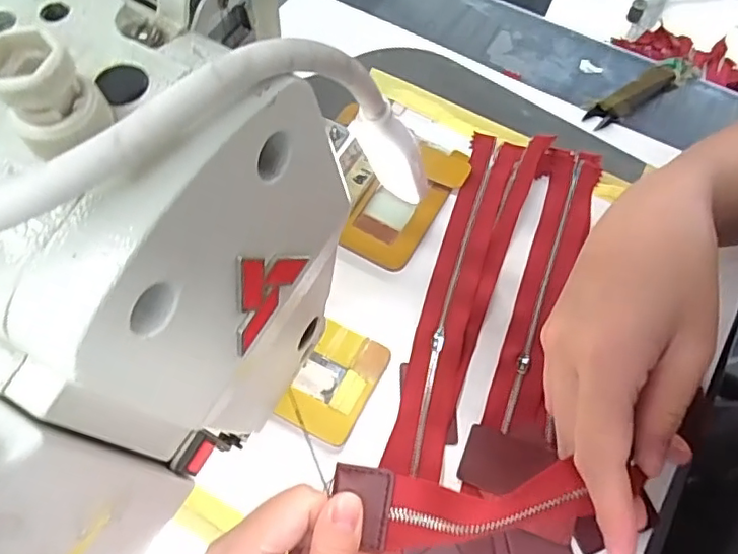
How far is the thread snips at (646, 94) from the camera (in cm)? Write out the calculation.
Edge pixels: (582, 120), (689, 61)
Real size ~ 10.0 cm
Apparent size = sqrt((689 - 582)**2 + (120 - 61)**2) = 122 px
Focal length ~ 570 px
Distance = focal length * real size / apparent size = 570 * 10.0 / 122 = 46.7 cm
